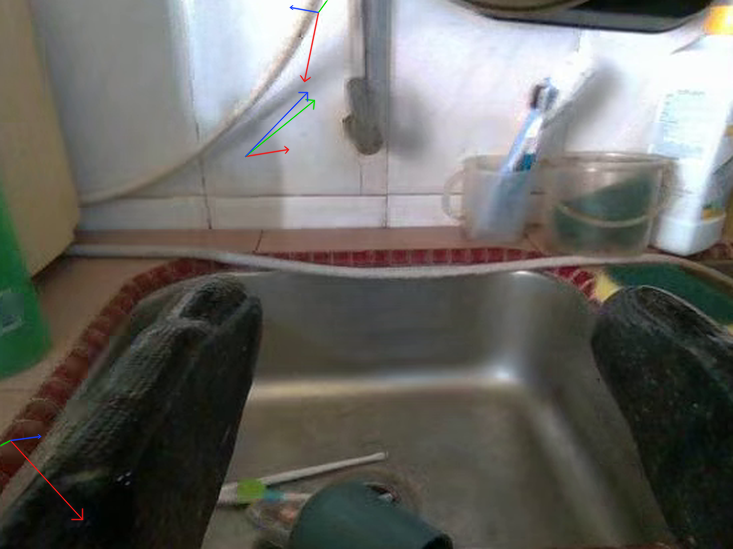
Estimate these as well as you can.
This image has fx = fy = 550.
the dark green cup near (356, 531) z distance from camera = 34 cm
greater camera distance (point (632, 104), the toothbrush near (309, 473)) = point (632, 104)
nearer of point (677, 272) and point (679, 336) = point (679, 336)
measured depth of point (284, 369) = 54 cm
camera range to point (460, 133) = 55 cm
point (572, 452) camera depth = 46 cm
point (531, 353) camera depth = 53 cm
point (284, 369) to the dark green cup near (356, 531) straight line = 23 cm
